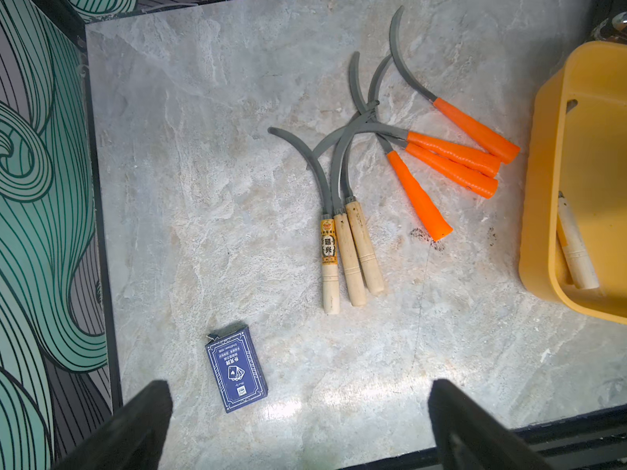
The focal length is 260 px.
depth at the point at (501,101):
45.3 cm
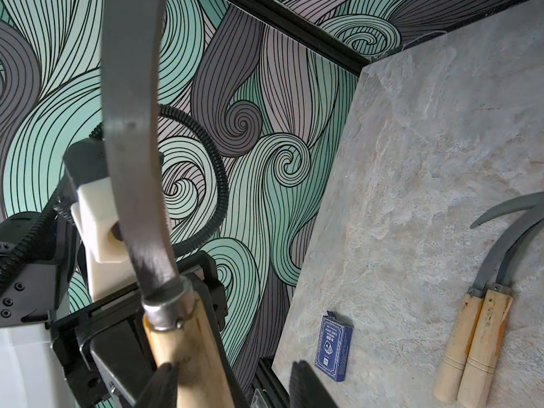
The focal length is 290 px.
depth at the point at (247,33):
62.7 cm
